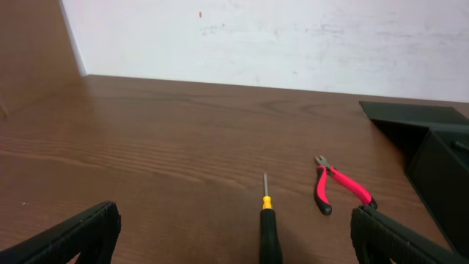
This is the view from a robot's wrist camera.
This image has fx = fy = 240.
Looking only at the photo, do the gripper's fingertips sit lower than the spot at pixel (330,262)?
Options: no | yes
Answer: no
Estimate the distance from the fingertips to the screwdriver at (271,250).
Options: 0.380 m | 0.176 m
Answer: 0.176 m
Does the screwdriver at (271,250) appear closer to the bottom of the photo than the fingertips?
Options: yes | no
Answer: yes
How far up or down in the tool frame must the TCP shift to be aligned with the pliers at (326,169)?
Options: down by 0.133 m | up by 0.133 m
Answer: down by 0.133 m
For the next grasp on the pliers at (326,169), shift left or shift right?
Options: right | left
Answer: right
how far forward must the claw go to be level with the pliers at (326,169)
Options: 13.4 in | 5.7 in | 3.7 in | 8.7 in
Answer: 8.7 in
